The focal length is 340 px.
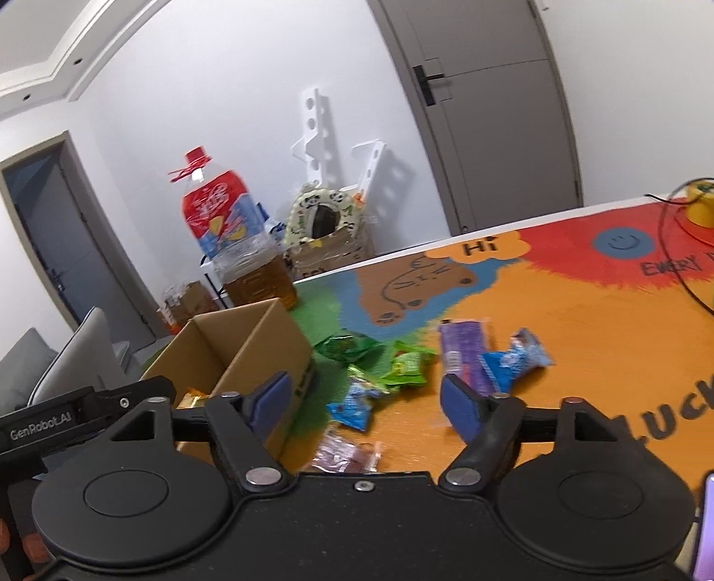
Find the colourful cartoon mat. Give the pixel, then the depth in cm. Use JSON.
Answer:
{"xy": [559, 310], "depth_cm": 30.8}

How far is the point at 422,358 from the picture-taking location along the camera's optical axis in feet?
1.016

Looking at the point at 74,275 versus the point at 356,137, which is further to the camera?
the point at 74,275

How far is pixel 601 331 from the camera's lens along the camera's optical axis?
260 mm

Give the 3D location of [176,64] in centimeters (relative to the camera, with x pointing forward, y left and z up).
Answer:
(159.0, 116.0, 144.3)

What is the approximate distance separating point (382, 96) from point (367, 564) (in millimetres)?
1881

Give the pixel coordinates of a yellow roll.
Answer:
(703, 206)

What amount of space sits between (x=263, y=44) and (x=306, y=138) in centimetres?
65.7

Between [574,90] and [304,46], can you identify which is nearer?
[574,90]

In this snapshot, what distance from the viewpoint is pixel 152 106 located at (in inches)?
69.32

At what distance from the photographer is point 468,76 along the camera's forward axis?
1.438m

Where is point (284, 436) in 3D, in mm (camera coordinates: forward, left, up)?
(295, 69, -137)

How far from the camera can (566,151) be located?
1.514 meters

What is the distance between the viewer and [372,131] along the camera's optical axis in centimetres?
169.9

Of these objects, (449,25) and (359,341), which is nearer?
(359,341)

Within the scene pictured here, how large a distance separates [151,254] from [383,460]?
282.7 centimetres

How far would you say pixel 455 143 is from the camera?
1648 millimetres

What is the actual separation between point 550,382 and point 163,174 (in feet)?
8.284

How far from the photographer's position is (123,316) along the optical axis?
2.468 m
